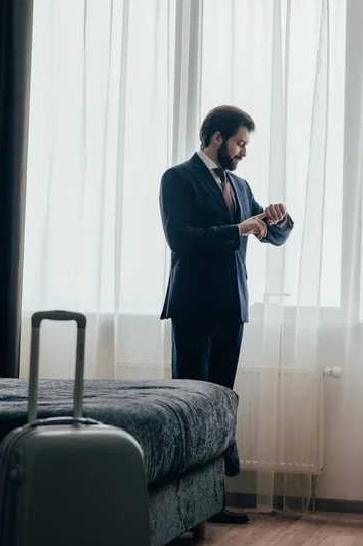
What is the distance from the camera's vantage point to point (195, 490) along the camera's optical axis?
2.70m

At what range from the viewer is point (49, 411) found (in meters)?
2.02

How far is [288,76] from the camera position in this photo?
379cm

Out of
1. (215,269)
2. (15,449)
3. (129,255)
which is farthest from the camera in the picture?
(129,255)

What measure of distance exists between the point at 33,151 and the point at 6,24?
1.88 ft

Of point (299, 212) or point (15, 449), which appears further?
point (299, 212)

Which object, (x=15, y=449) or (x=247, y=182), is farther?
(x=247, y=182)

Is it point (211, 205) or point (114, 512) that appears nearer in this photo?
point (114, 512)

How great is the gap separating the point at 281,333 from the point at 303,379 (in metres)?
0.21

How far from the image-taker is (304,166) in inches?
149

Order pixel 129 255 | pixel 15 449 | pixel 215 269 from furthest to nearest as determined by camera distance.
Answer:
pixel 129 255
pixel 215 269
pixel 15 449

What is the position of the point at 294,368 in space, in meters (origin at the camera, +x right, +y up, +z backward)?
(0.47, -0.39, -3.70)

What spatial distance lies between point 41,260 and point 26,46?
0.96 m

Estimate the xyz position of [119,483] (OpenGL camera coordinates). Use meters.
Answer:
(-0.12, -0.39, -1.68)

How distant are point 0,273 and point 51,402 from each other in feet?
5.99

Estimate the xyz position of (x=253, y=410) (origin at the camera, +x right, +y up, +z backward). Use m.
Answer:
(0.30, -0.57, -3.74)

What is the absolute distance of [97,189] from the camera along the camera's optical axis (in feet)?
12.9

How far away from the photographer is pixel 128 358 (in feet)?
12.8

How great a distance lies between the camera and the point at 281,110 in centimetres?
378

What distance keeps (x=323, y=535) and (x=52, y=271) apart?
5.28ft

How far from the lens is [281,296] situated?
12.2ft

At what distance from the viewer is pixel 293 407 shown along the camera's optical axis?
3701 mm

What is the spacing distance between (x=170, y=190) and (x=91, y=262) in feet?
2.48
